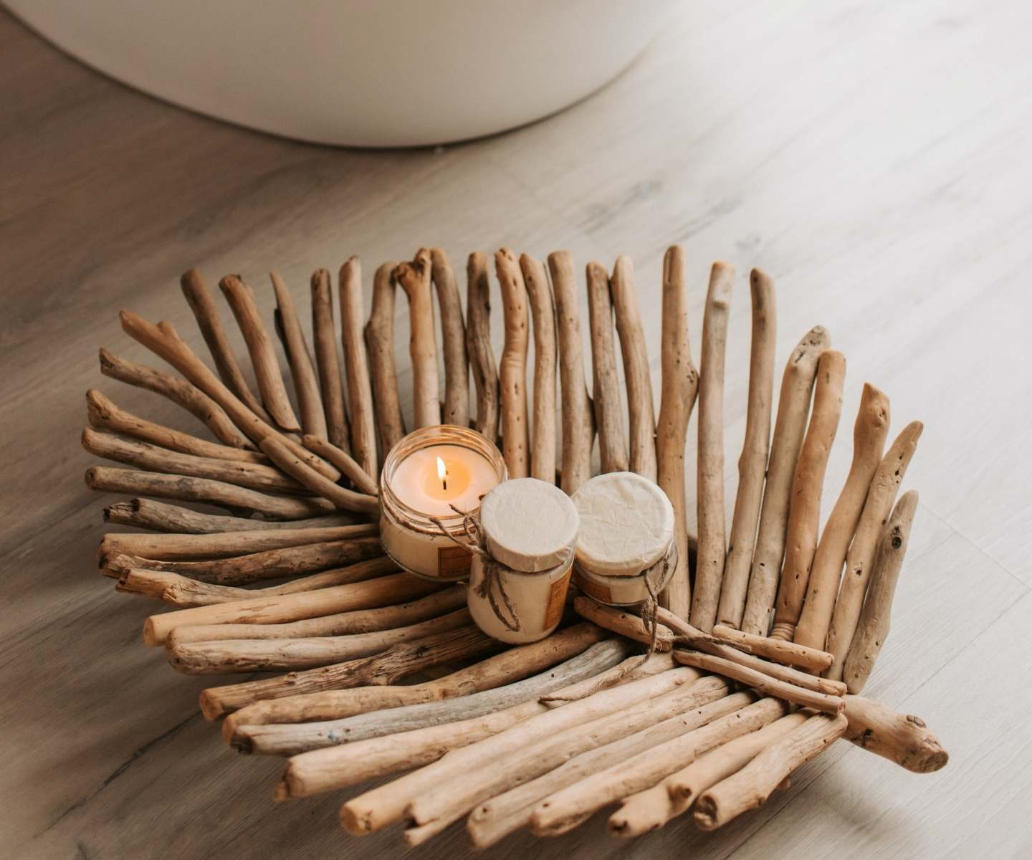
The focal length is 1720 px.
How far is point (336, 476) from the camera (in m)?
1.165
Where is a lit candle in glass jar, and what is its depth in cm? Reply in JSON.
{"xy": [433, 494], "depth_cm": 107.6}
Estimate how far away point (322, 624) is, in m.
1.054
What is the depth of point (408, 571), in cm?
108.6
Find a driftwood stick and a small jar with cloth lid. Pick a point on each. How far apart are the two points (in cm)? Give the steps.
Driftwood stick: pixel (440, 699), depth ≈ 102.7 cm
Small jar with cloth lid: pixel (521, 559), depth ≈ 99.5 cm
Gap in the image plane ≈ 9.9 cm
Depth gap = 102.7 - 99.5 = 3.2 cm
Distance = √(gap in the image plane² + depth gap²) = √(9.9² + 3.2²) = 10.4 cm
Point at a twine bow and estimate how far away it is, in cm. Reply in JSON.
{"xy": [488, 568], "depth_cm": 101.7}
